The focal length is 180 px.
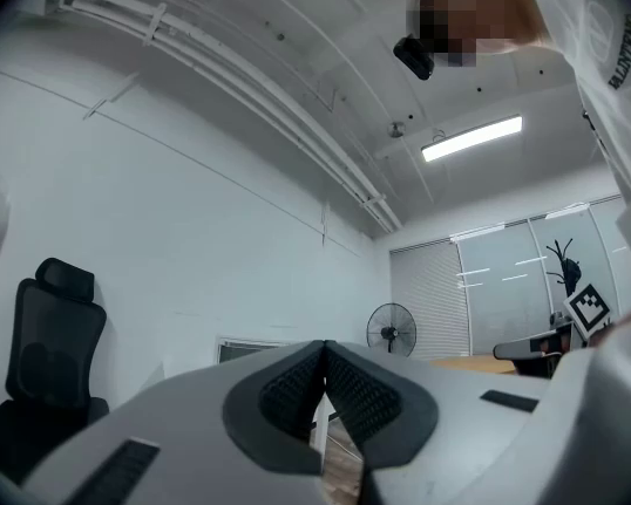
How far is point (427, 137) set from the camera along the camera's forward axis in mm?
2030

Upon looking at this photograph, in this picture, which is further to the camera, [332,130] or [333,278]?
[332,130]

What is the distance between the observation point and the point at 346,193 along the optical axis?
282.4 cm

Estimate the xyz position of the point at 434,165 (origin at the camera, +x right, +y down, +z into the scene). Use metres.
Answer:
(1.961, -1.450, 2.429)

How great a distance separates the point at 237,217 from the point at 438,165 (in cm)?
308.2

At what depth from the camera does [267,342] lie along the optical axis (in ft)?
2.52

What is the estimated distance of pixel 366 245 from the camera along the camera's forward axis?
287.0 centimetres

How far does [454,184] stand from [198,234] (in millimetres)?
3469

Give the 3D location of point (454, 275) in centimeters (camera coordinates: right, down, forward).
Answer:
(188.9, 31.7, 202.4)

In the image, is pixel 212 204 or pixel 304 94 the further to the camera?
pixel 304 94

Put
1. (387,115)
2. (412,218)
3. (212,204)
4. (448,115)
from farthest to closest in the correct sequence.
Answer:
1. (412,218)
2. (448,115)
3. (387,115)
4. (212,204)

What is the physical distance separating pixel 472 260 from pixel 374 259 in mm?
1506

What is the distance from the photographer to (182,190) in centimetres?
105.0

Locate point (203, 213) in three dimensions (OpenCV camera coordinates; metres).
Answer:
(-0.805, -0.280, 1.144)

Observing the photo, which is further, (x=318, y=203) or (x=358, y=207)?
(x=358, y=207)

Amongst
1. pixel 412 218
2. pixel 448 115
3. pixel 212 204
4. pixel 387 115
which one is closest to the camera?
pixel 212 204

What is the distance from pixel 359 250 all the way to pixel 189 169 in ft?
7.65

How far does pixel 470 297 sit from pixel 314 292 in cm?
199.9

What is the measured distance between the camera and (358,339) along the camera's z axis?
2.16m

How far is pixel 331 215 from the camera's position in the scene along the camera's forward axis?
2346mm

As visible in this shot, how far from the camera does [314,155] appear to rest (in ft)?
5.66

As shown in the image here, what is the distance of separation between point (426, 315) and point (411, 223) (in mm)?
1492

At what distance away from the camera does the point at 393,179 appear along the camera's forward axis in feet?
9.67
